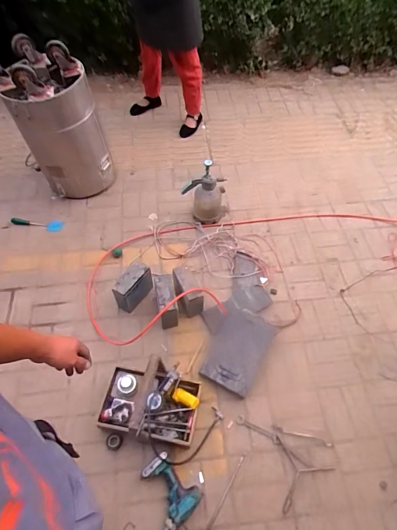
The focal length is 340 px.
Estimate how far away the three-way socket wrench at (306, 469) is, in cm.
123.8
